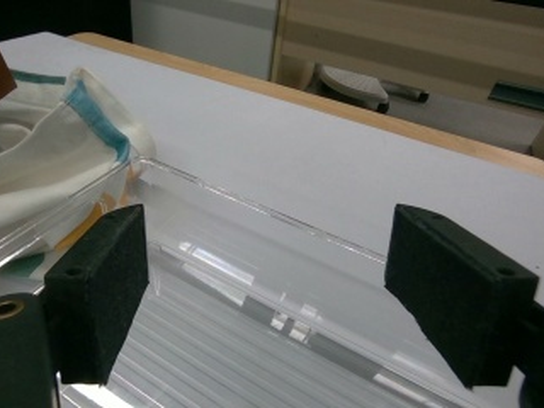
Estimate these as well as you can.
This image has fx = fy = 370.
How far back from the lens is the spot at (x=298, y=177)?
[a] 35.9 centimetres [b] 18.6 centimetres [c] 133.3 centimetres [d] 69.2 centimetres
[a] 35.9 centimetres
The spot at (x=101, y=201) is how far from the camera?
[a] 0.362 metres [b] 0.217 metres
[b] 0.217 metres
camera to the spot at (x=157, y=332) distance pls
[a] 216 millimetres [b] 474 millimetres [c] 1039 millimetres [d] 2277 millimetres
[a] 216 millimetres
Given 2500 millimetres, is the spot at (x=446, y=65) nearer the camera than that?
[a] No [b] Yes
[b] Yes
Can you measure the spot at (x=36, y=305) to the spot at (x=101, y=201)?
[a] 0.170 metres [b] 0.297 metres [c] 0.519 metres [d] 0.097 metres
[a] 0.170 metres
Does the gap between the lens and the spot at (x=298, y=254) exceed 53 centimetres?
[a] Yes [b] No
[b] No
